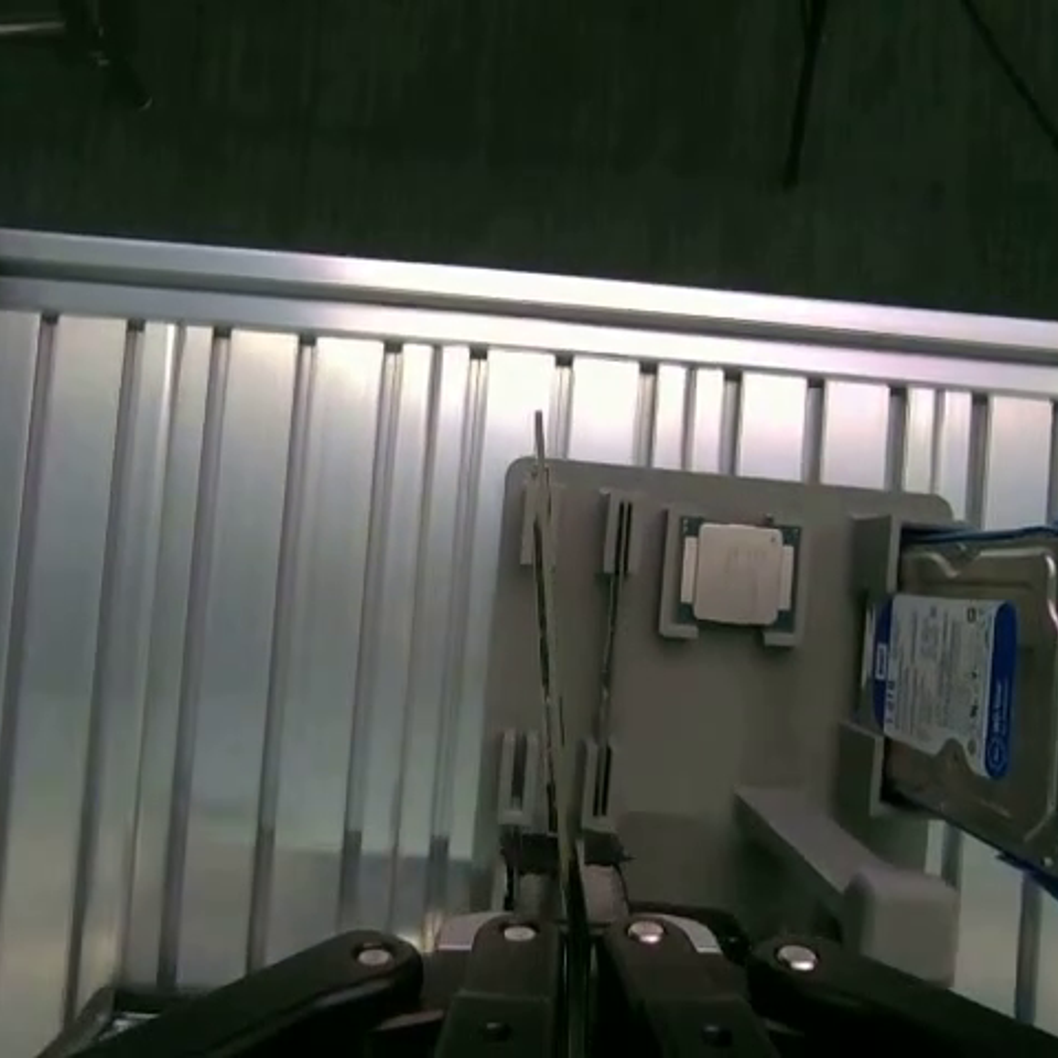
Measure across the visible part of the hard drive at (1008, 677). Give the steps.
Real span ≈ 10.3 cm
Opposite edges: (998, 847), (1017, 534)
Span in the image = √((1017 - 998)² + (847 - 534)²) = 314 px
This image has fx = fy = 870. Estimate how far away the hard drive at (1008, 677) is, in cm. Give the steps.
Depth = focal length · real span / span in the image = 870 · 10.3 / 314 = 28.5 cm
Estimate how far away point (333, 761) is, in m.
0.393
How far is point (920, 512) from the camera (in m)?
0.402
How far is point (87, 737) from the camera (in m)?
0.391
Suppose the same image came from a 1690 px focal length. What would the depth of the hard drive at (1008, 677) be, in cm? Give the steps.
Depth = focal length · real span / span in the image = 1690 · 10.3 / 314 = 55.4 cm
